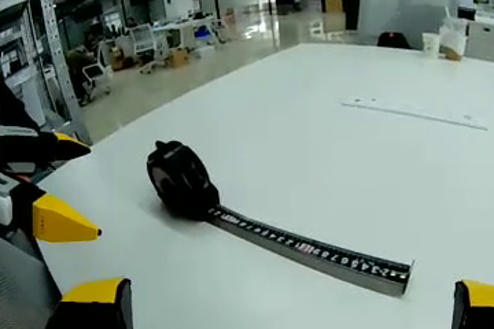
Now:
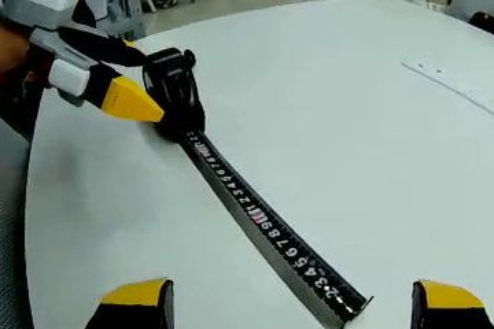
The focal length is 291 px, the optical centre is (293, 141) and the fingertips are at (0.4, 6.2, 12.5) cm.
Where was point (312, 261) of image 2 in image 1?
[361, 259]
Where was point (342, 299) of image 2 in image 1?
[394, 273]
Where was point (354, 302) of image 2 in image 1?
[403, 270]
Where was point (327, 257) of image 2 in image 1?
[365, 255]
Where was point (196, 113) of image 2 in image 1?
[210, 192]
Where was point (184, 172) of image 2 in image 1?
[223, 241]
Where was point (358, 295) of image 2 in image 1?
[403, 265]
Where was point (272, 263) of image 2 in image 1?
[332, 274]
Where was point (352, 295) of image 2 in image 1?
[399, 267]
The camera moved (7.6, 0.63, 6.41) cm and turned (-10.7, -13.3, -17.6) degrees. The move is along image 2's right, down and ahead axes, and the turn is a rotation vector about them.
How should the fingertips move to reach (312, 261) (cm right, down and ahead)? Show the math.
In image 1: (361, 259)
Lens distortion: significant, but it mostly cancels in the depth
With the camera's turn undone = (361, 259) rotated by (10.7, 13.3, 17.6) degrees = (397, 231)
Disparity in x = 397 − 312 = 85 px
Pixels from centre = 397 − 293 = 104 px
Depth = (focal length × move right − pixels from centre × move ahead) / disparity = (291 × 7.6 − 104 × 6.41) / 85 = (2211.6 − 666.64) / 85 = 1544.96 / 85 = 18.2 cm
Right of the camera ≈ 1.2 cm
Down from the camera ≈ 8.0 cm
From the fingertips = (right, down, depth) − fingertips = (1.2, 8.0, 18.2) − (0.4, 6.2, 12.5) = (0.8, 1.8, 5.7) cm
Is that point where the fingertips would close? no
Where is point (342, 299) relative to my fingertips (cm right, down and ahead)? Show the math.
In image 1: (394, 273)
Lens distortion: significant, but it mostly cancels in the depth
With the camera's turn undone = (394, 273) rotated by (10.7, 13.3, 17.6) degrees = (426, 256)
Disparity in x = 426 − 342 = 84 px
Pixels from centre = 426 − 293 = 133 px
Depth = (focal length × move right − pixels from centre × move ahead) / disparity = (291 × 7.6 − 133 × 6.41) / 84 = (2211.6 − 852.53) / 84 = 1359.07 / 84 = 16.2 cm
Right of the camera ≈ 3.1 cm
Down from the camera ≈ 10.0 cm
From the fingertips = (right, down, depth) − fingertips = (3.1, 10.0, 16.2) − (0.4, 6.2, 12.5) = (2.7, 3.8, 3.7) cm
Is that point where the fingertips would close? no
